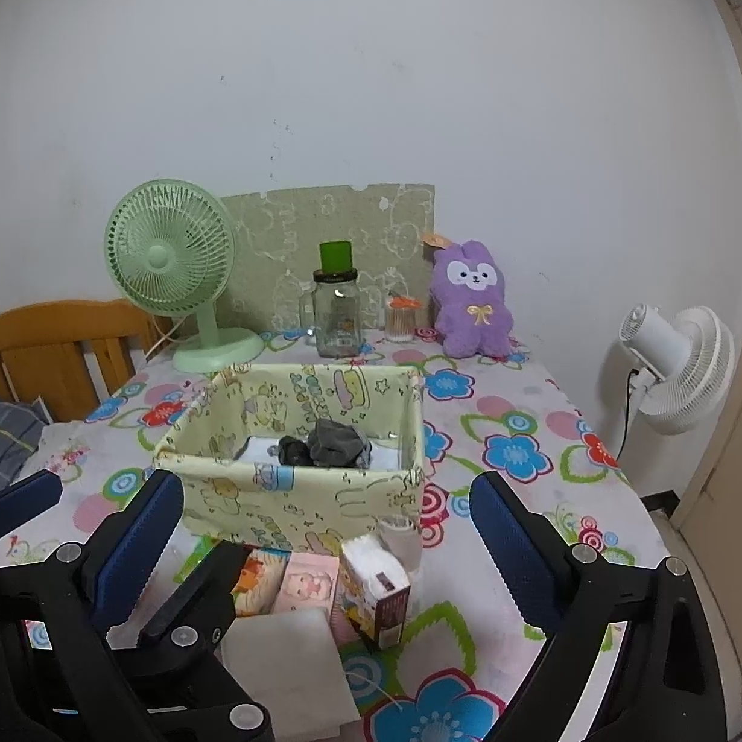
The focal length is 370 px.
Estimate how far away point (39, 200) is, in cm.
65.1
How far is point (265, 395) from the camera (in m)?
0.382
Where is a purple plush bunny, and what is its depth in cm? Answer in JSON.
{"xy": [474, 321], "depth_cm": 56.0}
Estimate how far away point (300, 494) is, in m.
0.234
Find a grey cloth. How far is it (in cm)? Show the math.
Location: (333, 443)
Edge pixels: (307, 441), (370, 445)
Size in pixels = sqrt((370 - 307)^2 + (445 - 441)^2) = 63 px
Physical size ≈ 5.8 cm
Depth = focal length * physical size / size in pixels = 370 * 5.8 / 63 = 34.1 cm
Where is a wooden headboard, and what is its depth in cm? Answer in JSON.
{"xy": [38, 342], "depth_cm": 79.8}
